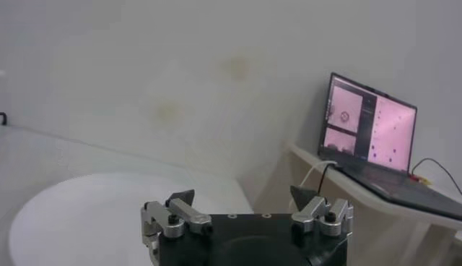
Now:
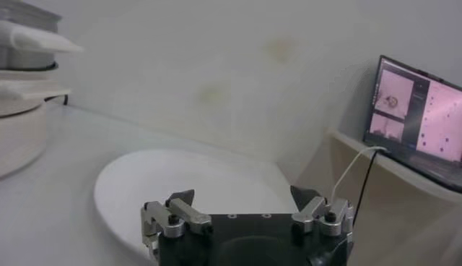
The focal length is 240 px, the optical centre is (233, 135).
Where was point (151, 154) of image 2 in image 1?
[94, 178]
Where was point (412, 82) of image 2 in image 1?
[361, 97]
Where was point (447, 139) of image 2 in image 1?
[394, 150]
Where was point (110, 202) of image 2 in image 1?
[29, 238]
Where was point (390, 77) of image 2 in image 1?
[341, 93]
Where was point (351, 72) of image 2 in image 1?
[306, 88]
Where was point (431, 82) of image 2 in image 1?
[377, 97]
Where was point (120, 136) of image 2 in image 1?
[65, 159]
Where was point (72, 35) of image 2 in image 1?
[10, 50]
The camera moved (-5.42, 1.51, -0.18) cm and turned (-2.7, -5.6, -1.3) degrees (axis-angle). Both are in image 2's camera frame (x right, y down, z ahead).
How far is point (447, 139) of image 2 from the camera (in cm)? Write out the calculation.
Match in image 1: (394, 150)
Lens distortion: small
With the camera's turn undone = (394, 150) rotated by (2.7, 5.6, 1.3) degrees = (430, 144)
Disparity in x = 430 − 447 = -17 px
Pixels from centre = 430 − 233 = 197 px
Depth = (focal length × move right − pixels from centre × move ahead) ÷ disparity = (240 × (-5.42) − 197 × (-0.18)) ÷ (-17) = (-1300.8 − (-35.46)) ÷ (-17) = -1265.34 ÷ (-17) = 74.4 cm
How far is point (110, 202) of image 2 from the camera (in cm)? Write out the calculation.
Match in image 1: (29, 238)
Lens distortion: small
With the camera's turn undone = (29, 238) rotated by (2.7, 5.6, 1.3) degrees = (68, 214)
Disparity in x = 68 − 110 = -42 px
Pixels from centre = 68 − 233 = -165 px
Depth = (focal length × move right − pixels from centre × move ahead) ÷ disparity = (240 × (-5.42) − (-165) × (-0.18)) ÷ (-42) = (-1300.8 − 29.7) ÷ (-42) = -1330.5 ÷ (-42) = 31.7 cm
